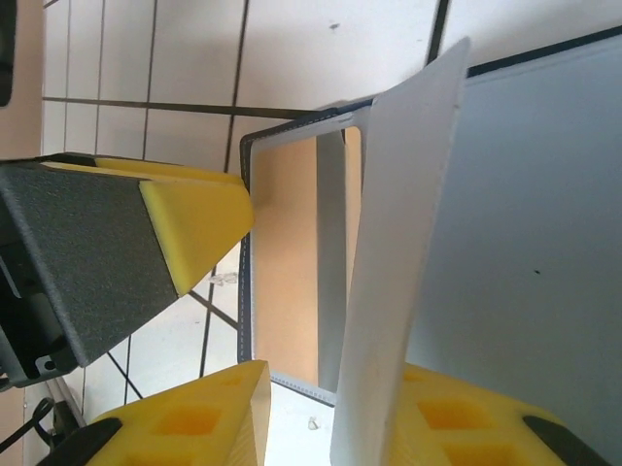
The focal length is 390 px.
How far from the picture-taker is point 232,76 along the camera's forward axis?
18.2 centimetres

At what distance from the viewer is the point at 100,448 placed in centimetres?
5.6

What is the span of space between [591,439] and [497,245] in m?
0.049

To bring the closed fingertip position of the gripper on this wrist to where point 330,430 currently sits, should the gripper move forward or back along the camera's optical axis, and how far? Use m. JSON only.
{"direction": "forward", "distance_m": 0.050}

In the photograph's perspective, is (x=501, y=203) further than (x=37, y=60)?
No

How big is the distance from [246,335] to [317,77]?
0.377 ft

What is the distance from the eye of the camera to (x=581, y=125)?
87 mm

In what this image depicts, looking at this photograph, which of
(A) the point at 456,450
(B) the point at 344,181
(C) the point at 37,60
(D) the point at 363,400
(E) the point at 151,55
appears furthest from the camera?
(C) the point at 37,60

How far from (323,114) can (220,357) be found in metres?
0.132

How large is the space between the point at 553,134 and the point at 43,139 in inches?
21.28

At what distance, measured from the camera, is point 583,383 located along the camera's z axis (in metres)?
0.088

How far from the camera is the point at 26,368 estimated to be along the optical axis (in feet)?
0.372

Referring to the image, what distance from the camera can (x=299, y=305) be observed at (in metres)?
0.149

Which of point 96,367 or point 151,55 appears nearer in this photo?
point 151,55

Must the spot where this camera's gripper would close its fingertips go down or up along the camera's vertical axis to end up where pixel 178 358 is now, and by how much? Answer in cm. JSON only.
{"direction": "down", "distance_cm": 3.9}

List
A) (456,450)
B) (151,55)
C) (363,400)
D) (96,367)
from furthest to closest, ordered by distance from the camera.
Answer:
(96,367), (151,55), (363,400), (456,450)

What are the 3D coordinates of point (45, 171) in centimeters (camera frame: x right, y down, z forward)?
(-6.8, -1.7, 9.7)

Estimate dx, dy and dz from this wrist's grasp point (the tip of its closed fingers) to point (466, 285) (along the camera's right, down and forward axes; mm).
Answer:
(41, -21, 14)

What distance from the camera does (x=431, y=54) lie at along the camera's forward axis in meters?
0.112

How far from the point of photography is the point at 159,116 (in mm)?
238

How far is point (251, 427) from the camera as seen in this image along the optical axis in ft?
0.232

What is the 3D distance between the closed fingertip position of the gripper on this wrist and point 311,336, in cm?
5.3

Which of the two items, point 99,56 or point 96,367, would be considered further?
point 96,367

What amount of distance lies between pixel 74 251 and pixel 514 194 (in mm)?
116

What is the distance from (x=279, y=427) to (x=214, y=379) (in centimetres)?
10.1

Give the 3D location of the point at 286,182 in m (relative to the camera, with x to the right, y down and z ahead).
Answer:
(-0.010, -0.022, 0.153)

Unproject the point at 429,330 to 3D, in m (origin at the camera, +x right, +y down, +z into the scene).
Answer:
(0.036, 0.028, 0.115)
